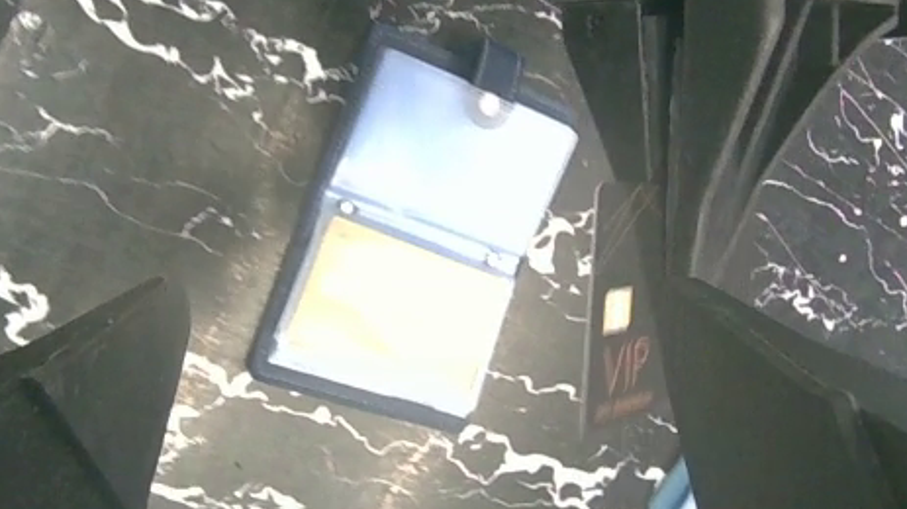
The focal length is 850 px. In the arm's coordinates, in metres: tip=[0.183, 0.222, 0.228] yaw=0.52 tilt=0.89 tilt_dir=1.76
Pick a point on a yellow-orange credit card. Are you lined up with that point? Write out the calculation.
Yellow-orange credit card: at (394, 306)
Going straight down, the gripper lands at: (228, 209)
Offset right in the picture ≈ 0.067 m
Offset up in the picture ≈ -0.043 m
Picture right, in the arm's axes = (cos(yaw), sin(yaw)) = (cos(0.52), sin(0.52)) = (0.868, 0.497)
Picture up, in the arm's axes = (-sin(yaw), cos(yaw)) = (-0.497, 0.868)
Move = offset right × picture right + offset up × picture up = 0.067 × (0.868, 0.497) + (-0.043) × (-0.497, 0.868) = (0.080, -0.004) m
Goal = tip + move = (0.183, 0.222) + (0.080, -0.004) = (0.263, 0.218) m
Length of the move = √(0.080² + (-0.004)²) = 0.080 m
Lined up (within 0.02 m)? 0.080 ≥ 0.02, so no
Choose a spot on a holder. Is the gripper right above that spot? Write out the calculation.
Holder: at (414, 247)
Going straight down, the gripper lands at: (228, 209)
Offset right in the picture ≈ 0.075 m
Offset up in the picture ≈ -0.018 m
Picture right, in the arm's axes = (cos(yaw), sin(yaw)) = (cos(0.52), sin(0.52)) = (0.868, 0.497)
Picture up, in the arm's axes = (-sin(yaw), cos(yaw)) = (-0.497, 0.868)
Move = offset right × picture right + offset up × picture up = 0.075 × (0.868, 0.497) + (-0.018) × (-0.497, 0.868) = (0.074, 0.022) m
Goal = tip + move = (0.183, 0.222) + (0.074, 0.022) = (0.257, 0.244) m
Length of the move = √(0.074² + 0.022²) = 0.077 m
Lined up (within 0.02 m)? 0.077 ≥ 0.02, so no
